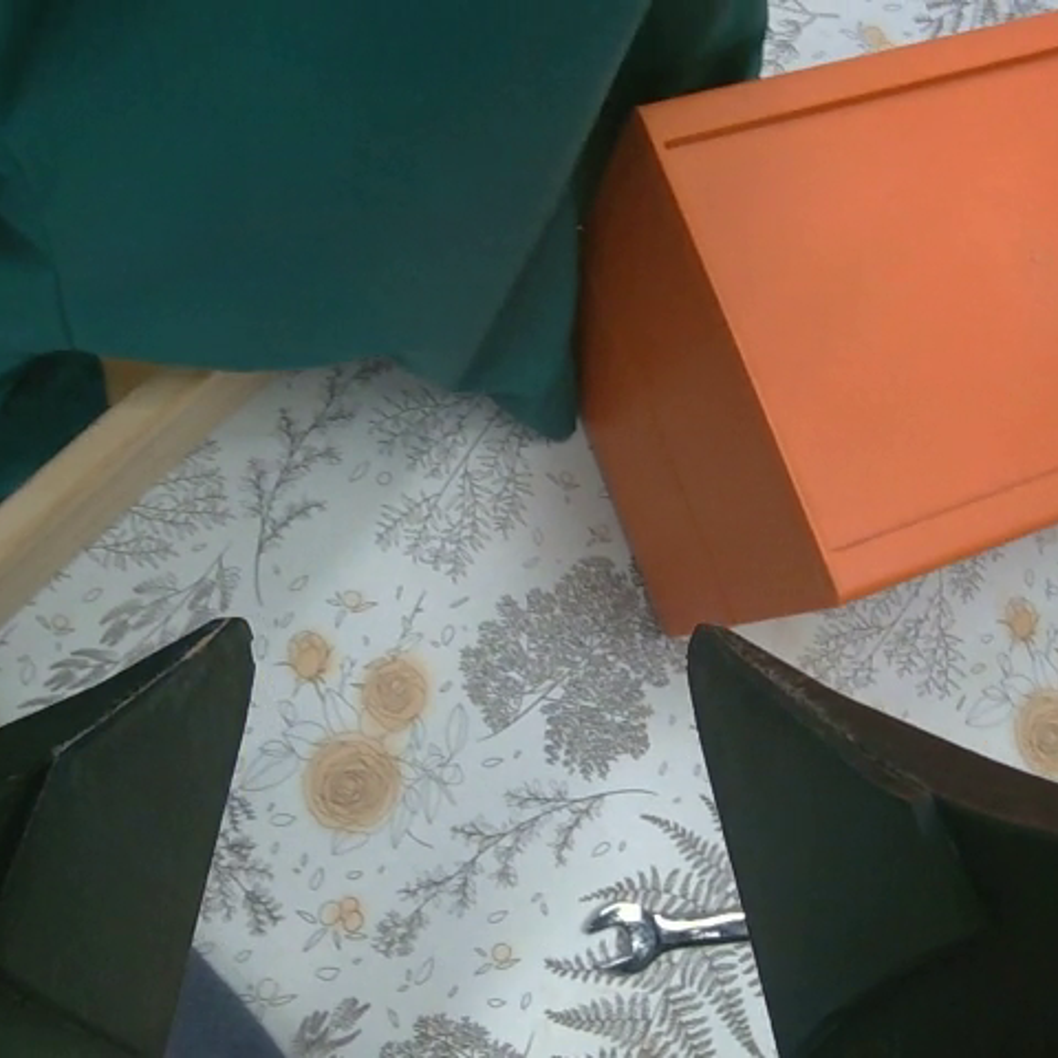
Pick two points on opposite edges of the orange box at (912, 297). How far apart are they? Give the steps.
True size ≈ 16.2 cm
Edges: (857, 60), (971, 552)
Size in the image = √((971 - 857)² + (552 - 60)²) = 505 px
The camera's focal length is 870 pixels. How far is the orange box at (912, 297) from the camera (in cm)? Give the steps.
Depth = focal length × true size / size in the image = 870 × 16.2 / 505 = 27.9 cm
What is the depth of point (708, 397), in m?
0.278
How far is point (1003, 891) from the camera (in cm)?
6.1
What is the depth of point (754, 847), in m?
0.115
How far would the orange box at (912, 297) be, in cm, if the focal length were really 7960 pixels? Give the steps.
Depth = focal length × true size / size in the image = 7960 × 16.2 / 505 = 255.4 cm
